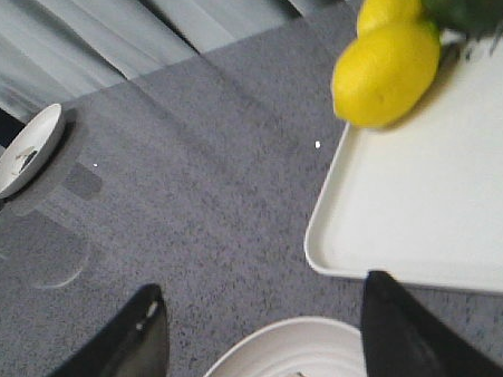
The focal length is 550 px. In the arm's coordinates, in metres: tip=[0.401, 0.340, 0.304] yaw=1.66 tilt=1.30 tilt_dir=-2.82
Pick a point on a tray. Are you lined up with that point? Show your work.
Tray: pixel (487, 193)
Where the gripper would land if it went straight down: below the picture
Error right in the picture ≈ 0.018 m
Error up in the picture ≈ 0.172 m
Picture right, in the arm's axes = (cos(yaw), sin(yaw)) = (cos(1.66), sin(1.66)) = (-0.089, 0.996)
Picture up, in the arm's axes = (-sin(yaw), cos(yaw)) = (-0.996, -0.089)
Move = error right × picture right + error up × picture up = 0.018 × (-0.089, 0.996) + 0.172 × (-0.996, -0.089) = (-0.173, 0.003) m
Target = tip + move = (0.401, 0.340) + (-0.173, 0.003) = (0.228, 0.343) m
Distance to move = √((-0.173)² + 0.003²) = 0.173 m
Lined up (within 0.02 m)? 0.173 ≥ 0.02, so no
